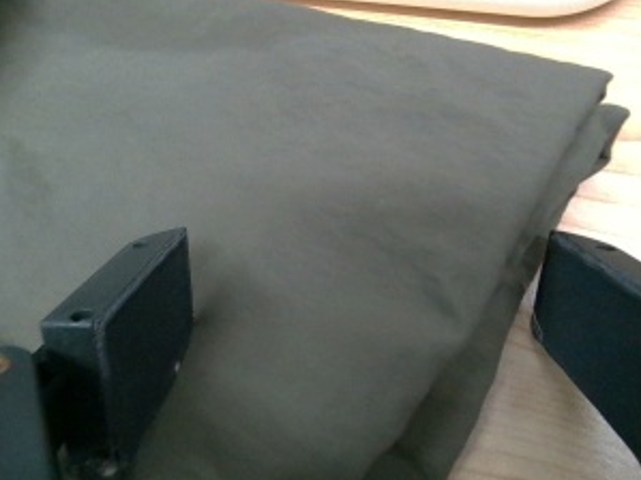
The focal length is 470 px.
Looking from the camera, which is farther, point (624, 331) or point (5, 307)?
point (5, 307)

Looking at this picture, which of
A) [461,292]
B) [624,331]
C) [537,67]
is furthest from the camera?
[537,67]

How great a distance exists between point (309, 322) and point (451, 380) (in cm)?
2.9

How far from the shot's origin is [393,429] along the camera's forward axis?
0.274ft

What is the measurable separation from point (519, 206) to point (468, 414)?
0.04m

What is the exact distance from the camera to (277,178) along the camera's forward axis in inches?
4.40

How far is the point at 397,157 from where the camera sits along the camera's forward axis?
110 millimetres

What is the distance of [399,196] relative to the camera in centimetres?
10.3

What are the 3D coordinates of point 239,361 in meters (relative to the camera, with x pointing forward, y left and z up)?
(0.091, 0.016, -0.024)

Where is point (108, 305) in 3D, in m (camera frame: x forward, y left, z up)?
(0.066, 0.030, -0.009)

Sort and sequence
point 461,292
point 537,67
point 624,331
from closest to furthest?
point 624,331 → point 461,292 → point 537,67

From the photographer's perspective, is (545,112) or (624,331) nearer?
(624,331)

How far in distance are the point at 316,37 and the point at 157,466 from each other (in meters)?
0.12

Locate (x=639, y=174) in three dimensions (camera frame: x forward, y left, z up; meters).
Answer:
(0.119, -0.082, 0.017)

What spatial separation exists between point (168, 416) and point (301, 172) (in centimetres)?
6.0

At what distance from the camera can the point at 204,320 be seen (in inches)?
3.81

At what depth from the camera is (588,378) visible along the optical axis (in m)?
0.08

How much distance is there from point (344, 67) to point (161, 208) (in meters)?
0.06

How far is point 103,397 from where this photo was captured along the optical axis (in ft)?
0.21

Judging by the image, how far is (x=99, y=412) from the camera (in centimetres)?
6.5

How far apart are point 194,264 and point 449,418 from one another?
2.40 inches

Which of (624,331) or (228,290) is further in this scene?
(228,290)

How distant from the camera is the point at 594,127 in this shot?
0.358 feet
